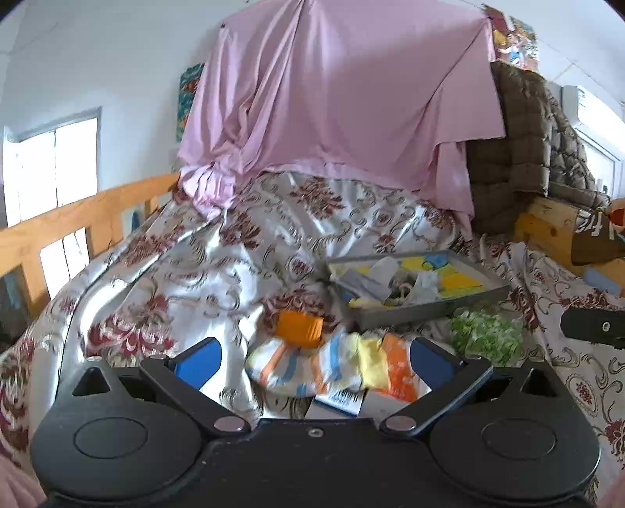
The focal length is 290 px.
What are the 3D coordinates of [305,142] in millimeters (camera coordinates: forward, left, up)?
(1063, 41, 495)

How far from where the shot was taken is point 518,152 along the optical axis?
701 millimetres

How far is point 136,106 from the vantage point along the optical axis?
1059 mm

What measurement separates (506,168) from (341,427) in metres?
1.03

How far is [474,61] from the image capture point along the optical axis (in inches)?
32.10

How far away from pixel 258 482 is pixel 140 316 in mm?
333

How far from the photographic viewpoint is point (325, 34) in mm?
951

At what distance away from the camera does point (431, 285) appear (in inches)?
21.07

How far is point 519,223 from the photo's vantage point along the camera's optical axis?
30.75 inches

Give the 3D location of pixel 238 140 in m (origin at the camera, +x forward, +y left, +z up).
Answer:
(1.051, 0.307, 0.512)

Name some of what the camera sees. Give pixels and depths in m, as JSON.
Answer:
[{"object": "pink sheet", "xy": [332, 97], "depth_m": 1.025}, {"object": "flowered bedspread", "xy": [187, 257], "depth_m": 0.507}, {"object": "wooden rail", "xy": [70, 226], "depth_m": 0.367}, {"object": "grey tray", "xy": [410, 312], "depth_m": 0.478}]

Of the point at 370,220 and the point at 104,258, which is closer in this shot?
the point at 104,258

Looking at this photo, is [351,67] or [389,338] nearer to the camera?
[389,338]

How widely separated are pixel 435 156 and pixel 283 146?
0.57 m

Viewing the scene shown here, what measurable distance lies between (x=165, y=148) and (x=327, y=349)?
1263mm

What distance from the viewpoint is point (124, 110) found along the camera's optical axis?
41.62 inches

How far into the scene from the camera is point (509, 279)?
589 mm

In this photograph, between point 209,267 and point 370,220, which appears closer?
point 209,267
